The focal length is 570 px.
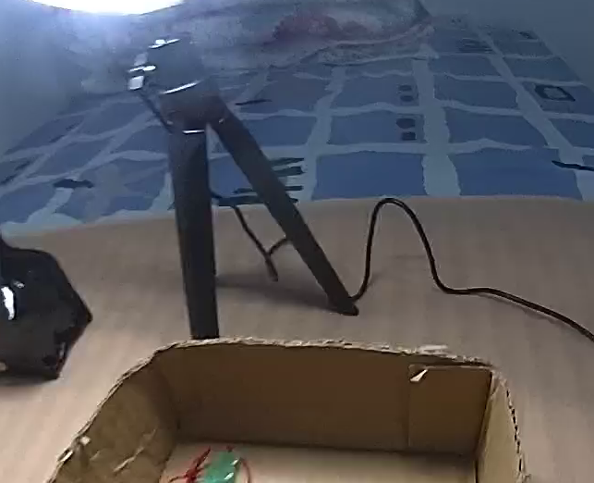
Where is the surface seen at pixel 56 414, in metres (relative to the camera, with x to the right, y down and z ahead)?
(-0.152, 0.100, 0.322)

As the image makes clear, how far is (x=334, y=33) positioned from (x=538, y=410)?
34.33 inches

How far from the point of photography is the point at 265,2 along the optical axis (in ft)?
3.237

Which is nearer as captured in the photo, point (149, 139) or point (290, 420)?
point (290, 420)

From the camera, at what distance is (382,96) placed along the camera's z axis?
825 mm

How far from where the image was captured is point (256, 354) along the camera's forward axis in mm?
251

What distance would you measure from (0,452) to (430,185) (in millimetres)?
431

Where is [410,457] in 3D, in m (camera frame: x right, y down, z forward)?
(0.054, 0.101, 0.251)

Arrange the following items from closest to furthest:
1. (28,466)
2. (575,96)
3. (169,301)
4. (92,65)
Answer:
(28,466)
(169,301)
(575,96)
(92,65)

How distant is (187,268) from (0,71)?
34.22 inches

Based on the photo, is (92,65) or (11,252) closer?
(11,252)

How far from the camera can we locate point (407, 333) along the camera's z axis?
34.6 centimetres

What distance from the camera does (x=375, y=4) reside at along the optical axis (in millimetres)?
963

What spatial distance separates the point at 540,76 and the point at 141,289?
0.796 m

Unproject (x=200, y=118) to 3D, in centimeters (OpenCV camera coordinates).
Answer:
(-5.0, -6.6, 29.2)

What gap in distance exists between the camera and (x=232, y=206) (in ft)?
1.828

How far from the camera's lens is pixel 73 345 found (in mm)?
381

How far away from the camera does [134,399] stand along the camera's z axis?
0.248 meters

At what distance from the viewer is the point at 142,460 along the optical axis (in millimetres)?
249

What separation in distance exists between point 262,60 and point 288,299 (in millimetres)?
760

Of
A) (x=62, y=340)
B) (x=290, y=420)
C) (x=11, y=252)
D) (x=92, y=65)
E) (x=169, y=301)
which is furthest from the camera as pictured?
(x=92, y=65)

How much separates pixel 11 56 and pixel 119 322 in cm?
82.0

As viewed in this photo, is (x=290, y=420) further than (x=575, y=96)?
No
